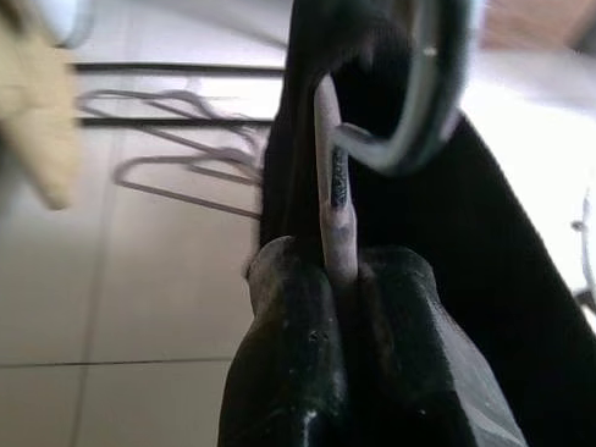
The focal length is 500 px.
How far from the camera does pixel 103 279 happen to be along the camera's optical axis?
0.824 metres

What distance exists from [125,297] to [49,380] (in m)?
0.170

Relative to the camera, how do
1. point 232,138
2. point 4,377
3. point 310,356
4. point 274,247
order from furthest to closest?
point 232,138 > point 4,377 > point 274,247 > point 310,356

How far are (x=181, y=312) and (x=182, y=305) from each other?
0.40 inches

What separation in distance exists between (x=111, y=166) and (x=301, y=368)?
3.011 ft

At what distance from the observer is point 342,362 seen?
65 mm

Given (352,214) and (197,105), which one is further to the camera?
(197,105)

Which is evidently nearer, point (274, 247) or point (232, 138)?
point (274, 247)

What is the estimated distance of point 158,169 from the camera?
0.906 m

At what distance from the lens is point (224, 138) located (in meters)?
0.953

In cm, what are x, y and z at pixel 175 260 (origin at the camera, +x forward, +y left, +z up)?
(84.4, 21.2, -6.4)

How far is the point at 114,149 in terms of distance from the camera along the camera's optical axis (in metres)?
0.915

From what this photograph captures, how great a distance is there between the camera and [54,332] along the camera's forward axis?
2.608 feet

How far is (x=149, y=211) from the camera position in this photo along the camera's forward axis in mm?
873

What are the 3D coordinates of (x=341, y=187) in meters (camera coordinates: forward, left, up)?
(0.081, -0.007, 0.006)

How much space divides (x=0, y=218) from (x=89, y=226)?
0.159m

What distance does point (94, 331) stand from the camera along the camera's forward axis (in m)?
0.797

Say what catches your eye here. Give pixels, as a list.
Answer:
- hanger (330,175)
